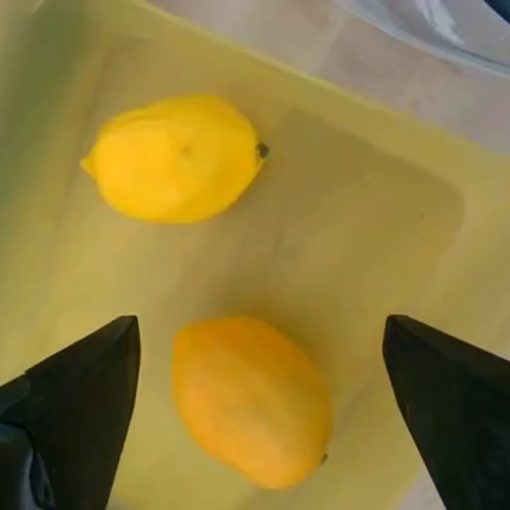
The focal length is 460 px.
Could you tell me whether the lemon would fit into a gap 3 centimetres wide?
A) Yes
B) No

B)

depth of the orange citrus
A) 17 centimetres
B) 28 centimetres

A)

